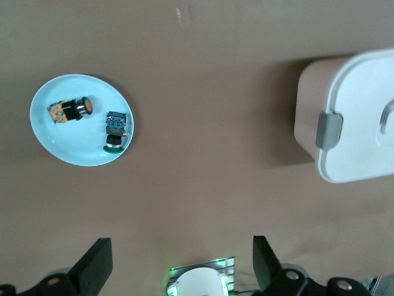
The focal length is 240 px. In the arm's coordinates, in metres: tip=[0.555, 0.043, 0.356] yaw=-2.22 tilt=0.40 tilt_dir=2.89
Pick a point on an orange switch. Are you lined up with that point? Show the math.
Orange switch: pixel (71, 110)
Where the gripper would land: (164, 104)
Error right in the image ≈ -0.170 m
Error up in the image ≈ 0.005 m, after correcting for the viewing angle (in raw pixels, the point is below the landing spot)
Image right, in the arm's axes = (cos(yaw), sin(yaw)) = (cos(-2.22), sin(-2.22)) = (-0.605, -0.797)
Image up, in the arm's axes = (-sin(yaw), cos(yaw)) = (0.797, -0.605)
Move = error right · image right + error up · image up = -0.170 · (-0.605, -0.797) + 0.005 · (0.797, -0.605) = (0.107, 0.132) m
New position = tip + move = (0.555, 0.043) + (0.107, 0.132) = (0.662, 0.175) m
Distance to move = √(0.107² + 0.132²) = 0.170 m
Lined up (within 0.02 m)? 0.170 ≥ 0.02, so no
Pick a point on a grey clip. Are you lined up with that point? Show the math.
Grey clip: pixel (330, 130)
Where the gripper would land: (164, 104)
Error right in the image ≈ 0.264 m
Error up in the image ≈ -0.019 m
Image right, in the arm's axes = (cos(yaw), sin(yaw)) = (cos(-2.22), sin(-2.22)) = (-0.605, -0.797)
Image up, in the arm's axes = (-sin(yaw), cos(yaw)) = (0.797, -0.605)
Move = error right · image right + error up · image up = 0.264 · (-0.605, -0.797) + (-0.019) · (0.797, -0.605) = (-0.175, -0.199) m
New position = tip + move = (0.555, 0.043) + (-0.175, -0.199) = (0.380, -0.156) m
Distance to move = √((-0.175)² + (-0.199)²) = 0.265 m
Lined up (within 0.02 m)? 0.265 ≥ 0.02, so no
